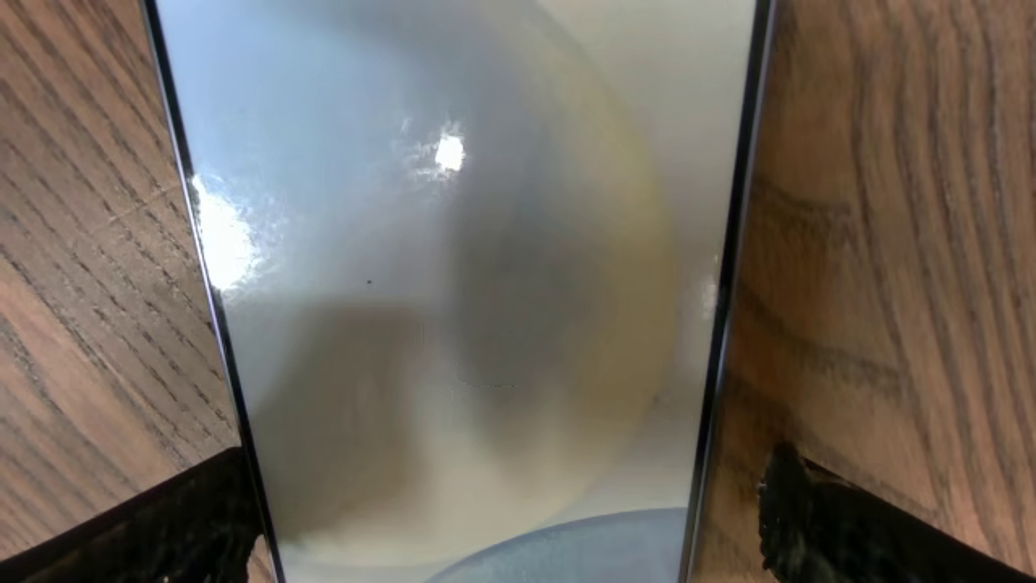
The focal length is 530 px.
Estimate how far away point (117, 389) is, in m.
0.093
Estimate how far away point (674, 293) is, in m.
0.077
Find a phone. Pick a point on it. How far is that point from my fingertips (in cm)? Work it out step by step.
Where the fingertips would meet: at (514, 478), depth ≈ 9.5 cm
Phone: at (465, 161), depth ≈ 7.0 cm
Forward = object depth - fingertip depth = 7.0 - 9.5 = -2.5 cm
Right of the fingertips ≈ -0.6 cm
Down from the fingertips ≈ -5.1 cm
Straight-line distance = √(forward² + right² + down²) = √((-2.5)² + (-0.6)² + (-5.1)²) = 5.7 cm
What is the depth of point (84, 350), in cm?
9.0
